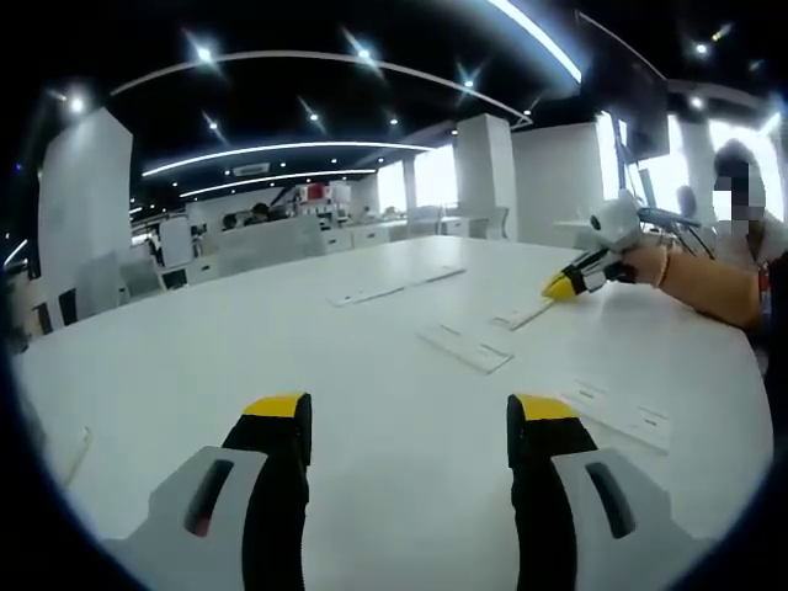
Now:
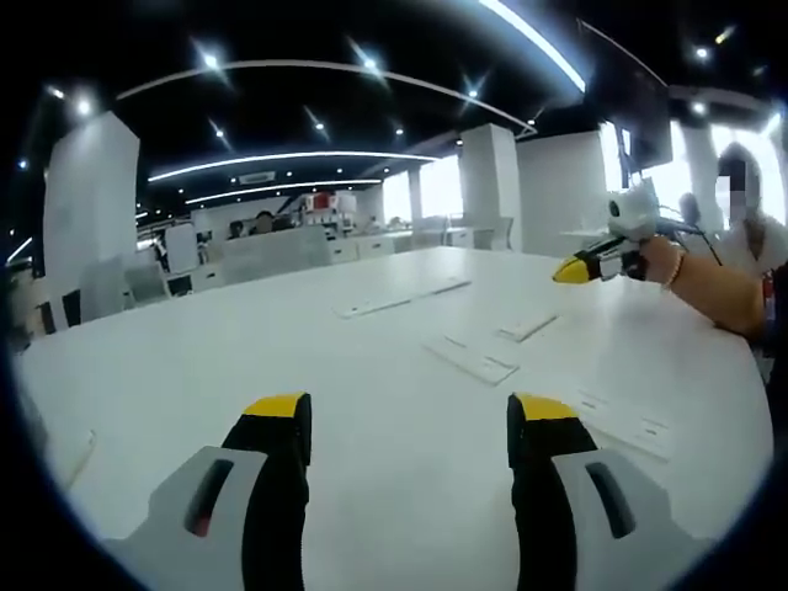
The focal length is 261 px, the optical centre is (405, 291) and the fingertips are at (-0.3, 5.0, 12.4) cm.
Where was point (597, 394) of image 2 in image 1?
[595, 384]
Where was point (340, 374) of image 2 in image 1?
[335, 366]
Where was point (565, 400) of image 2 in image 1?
[563, 396]
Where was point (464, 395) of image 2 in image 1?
[459, 384]
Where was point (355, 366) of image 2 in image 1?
[349, 356]
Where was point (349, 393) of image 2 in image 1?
[345, 385]
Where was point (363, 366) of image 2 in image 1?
[358, 356]
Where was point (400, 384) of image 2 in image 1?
[395, 374]
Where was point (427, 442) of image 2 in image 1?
[423, 434]
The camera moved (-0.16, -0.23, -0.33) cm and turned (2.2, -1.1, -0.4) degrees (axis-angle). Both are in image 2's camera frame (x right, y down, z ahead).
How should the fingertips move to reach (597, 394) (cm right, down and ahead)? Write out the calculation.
Same point in image 1: (595, 384)
Lens distortion: too large to triangulate
Depth by eye ≈ 17.1 cm
Right of the camera ≈ 17.1 cm
Down from the camera ≈ 9.2 cm
From the fingertips = (right, down, depth) - fingertips = (17.1, 9.2, 17.1) - (-0.3, 5.0, 12.4) = (17.4, 4.2, 4.7) cm
Would closing now pinch that exact spot? no
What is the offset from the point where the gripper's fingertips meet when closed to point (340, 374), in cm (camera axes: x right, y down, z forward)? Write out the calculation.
Same point in image 1: (335, 366)
Lens distortion: small
With the camera's turn undone = (335, 366) rotated by (-2.2, 1.1, 0.4) degrees = (339, 376)
Disparity in y = 376 - 374 = 2 px, too small to triangulate
Depth by eye ≈ 26.5 cm
Right of the camera ≈ -7.0 cm
Down from the camera ≈ 9.0 cm
From the fingertips = (right, down, depth) - fingertips = (-7.0, 9.0, 26.5) - (-0.3, 5.0, 12.4) = (-6.7, 4.0, 14.1) cm
Would closing now pinch that exact spot? no
